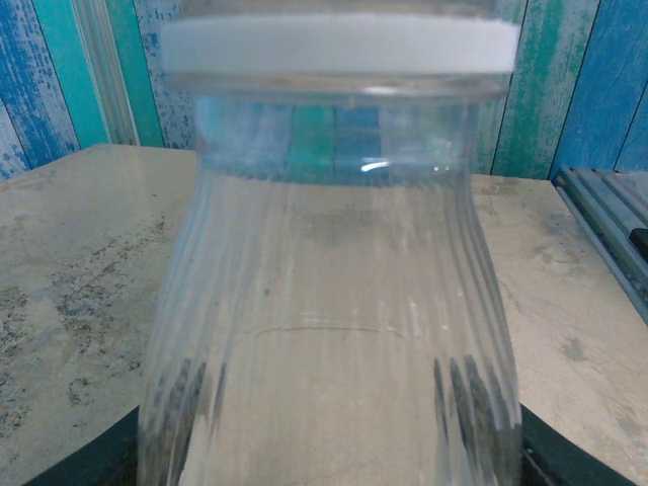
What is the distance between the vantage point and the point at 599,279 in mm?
328

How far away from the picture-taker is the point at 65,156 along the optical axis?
60.4 cm

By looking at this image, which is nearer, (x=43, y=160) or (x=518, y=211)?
(x=518, y=211)

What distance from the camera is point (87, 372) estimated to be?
24.2 centimetres

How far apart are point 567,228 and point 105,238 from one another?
469 mm

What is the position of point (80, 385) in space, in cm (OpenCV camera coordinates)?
(-14.7, 8.5, 23.4)

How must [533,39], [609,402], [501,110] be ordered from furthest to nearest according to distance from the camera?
[501,110], [533,39], [609,402]

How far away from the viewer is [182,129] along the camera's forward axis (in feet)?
2.28

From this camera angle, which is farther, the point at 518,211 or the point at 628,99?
the point at 628,99

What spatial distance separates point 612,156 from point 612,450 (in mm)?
490

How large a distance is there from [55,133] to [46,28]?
0.480 feet

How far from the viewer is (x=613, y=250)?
384 millimetres

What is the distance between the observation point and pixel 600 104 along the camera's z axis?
1.704ft

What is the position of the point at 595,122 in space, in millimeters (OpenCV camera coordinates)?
(367, -165, 531)

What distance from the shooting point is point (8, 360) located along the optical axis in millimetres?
250

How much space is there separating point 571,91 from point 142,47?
648mm

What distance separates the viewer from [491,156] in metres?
0.58

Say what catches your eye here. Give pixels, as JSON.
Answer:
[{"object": "clear ribbed bottle", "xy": [329, 334]}]
